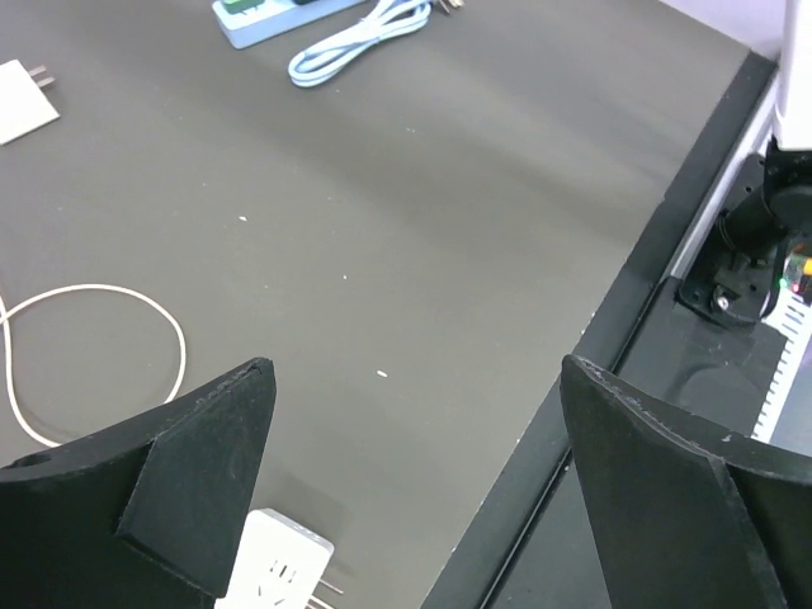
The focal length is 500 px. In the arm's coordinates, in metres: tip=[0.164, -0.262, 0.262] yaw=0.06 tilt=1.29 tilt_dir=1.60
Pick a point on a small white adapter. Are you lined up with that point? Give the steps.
Small white adapter: pixel (283, 558)
Going straight down, the gripper lands at: (394, 461)
Offset right in the picture ≈ -0.067 m
Offset up in the picture ≈ -0.063 m
Picture right, in the arm's axes = (cos(yaw), sin(yaw)) = (cos(0.06), sin(0.06)) = (0.998, 0.060)
Picture up, in the arm's axes = (-sin(yaw), cos(yaw)) = (-0.060, 0.998)
Move = offset right × picture right + offset up × picture up = -0.067 × (0.998, 0.060) + (-0.063) × (-0.060, 0.998) = (-0.063, -0.067) m
Goal = tip + move = (0.164, -0.262) + (-0.063, -0.067) = (0.101, -0.329) m
Length of the move = √((-0.063)² + (-0.067)²) = 0.092 m
Lined up (within 0.02 m)? 0.092 ≥ 0.02, so no
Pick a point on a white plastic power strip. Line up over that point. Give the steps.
White plastic power strip: pixel (791, 317)
Going straight down, the gripper lands at: (394, 461)
Offset right in the picture ≈ 0.356 m
Offset up in the picture ≈ 0.125 m
Picture right, in the arm's axes = (cos(yaw), sin(yaw)) = (cos(0.06), sin(0.06)) = (0.998, 0.060)
Picture up, in the arm's axes = (-sin(yaw), cos(yaw)) = (-0.060, 0.998)
Move = offset right × picture right + offset up × picture up = 0.356 × (0.998, 0.060) + 0.125 × (-0.060, 0.998) = (0.348, 0.146) m
Goal = tip + move = (0.164, -0.262) + (0.348, 0.146) = (0.512, -0.116) m
Length of the move = √(0.348² + 0.146²) = 0.377 m
Already lined up (within 0.02 m)? 0.377 ≥ 0.02, so no
